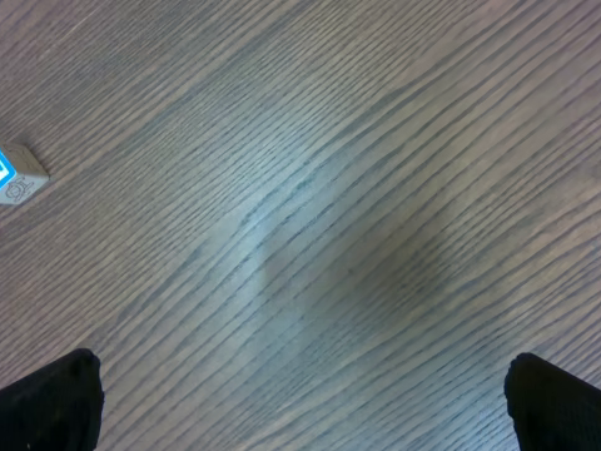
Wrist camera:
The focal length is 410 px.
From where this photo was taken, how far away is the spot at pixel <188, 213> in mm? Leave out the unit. 275
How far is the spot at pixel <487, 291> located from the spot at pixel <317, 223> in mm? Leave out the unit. 119
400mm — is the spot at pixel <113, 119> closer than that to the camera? yes
